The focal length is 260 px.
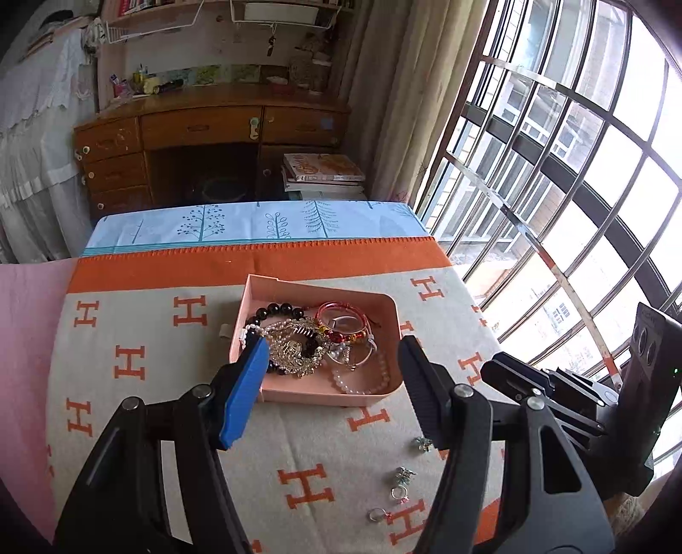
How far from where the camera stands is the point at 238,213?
1.425 ft

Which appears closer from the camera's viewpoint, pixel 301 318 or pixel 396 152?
pixel 301 318

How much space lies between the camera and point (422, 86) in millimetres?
522

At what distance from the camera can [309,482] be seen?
191 millimetres

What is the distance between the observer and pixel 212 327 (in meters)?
0.285

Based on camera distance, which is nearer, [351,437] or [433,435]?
[433,435]

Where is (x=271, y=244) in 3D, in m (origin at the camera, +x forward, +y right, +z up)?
(0.395, -0.097, 0.036)

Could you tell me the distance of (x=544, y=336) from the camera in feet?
1.623

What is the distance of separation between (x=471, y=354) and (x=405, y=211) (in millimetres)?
335

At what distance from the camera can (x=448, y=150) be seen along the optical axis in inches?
31.05

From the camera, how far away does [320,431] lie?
0.231 meters

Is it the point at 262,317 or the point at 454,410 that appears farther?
the point at 262,317

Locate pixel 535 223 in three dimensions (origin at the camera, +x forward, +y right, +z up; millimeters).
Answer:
(524, 519, 114)

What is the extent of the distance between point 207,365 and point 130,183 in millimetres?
1035

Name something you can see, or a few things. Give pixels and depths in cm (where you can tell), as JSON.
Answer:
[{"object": "blanket", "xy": [171, 341], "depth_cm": 25.8}, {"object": "pink tray", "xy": [386, 304], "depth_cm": 31.4}, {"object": "pearl bracelet", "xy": [362, 386]}, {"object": "wooden desk", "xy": [213, 137], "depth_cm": 82.9}, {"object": "red bangle", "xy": [341, 318]}, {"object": "black bead bracelet", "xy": [277, 309]}]

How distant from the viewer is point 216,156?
975mm

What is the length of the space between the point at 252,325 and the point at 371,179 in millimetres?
695

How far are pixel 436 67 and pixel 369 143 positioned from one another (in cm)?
41.1
